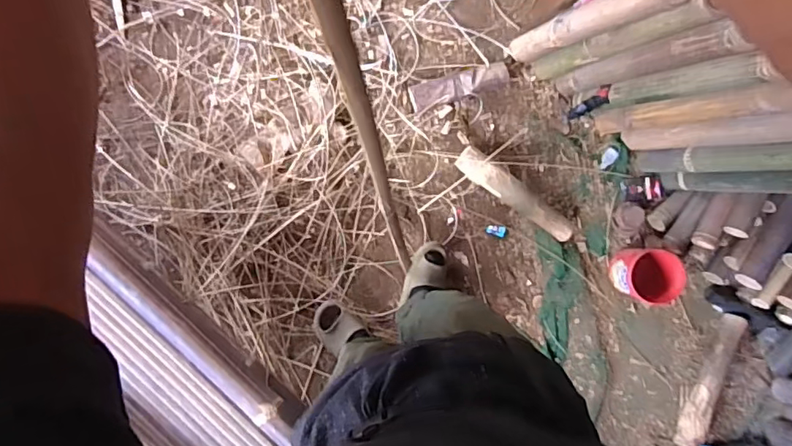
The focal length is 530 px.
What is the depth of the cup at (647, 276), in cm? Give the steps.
Edge pixels: (608, 276), (687, 277)
True span ≈ 21.2 cm
Apparent span = √((687 − 608)² + (277 − 276)²) = 79 px
Depth = focal length × true span / apparent span = 530 × 21.2 / 79 = 142.2 cm
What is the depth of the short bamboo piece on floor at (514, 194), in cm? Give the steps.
Edge pixels: (459, 154), (573, 234)
True span ≈ 38.2 cm
Apparent span = √((573 − 459)² + (234 − 154)²) = 139 px
Depth = focal length × true span / apparent span = 530 × 38.2 / 139 = 145.7 cm
